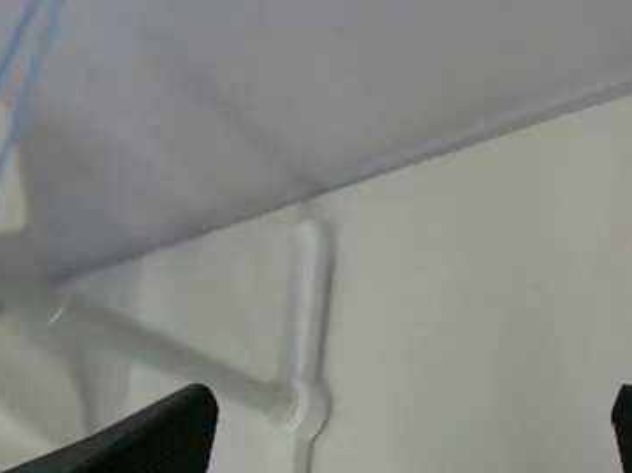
Estimate depth: the surface at x=0, y=136. I need it in cm. Digits only.
67.4
Let me check the distance from the surface at x=134, y=180 to the surface at x=411, y=67. I need it in cm. Digits only.
30.9
Depth reading at the surface at x=411, y=368 (cm)? Digits only.
57.7
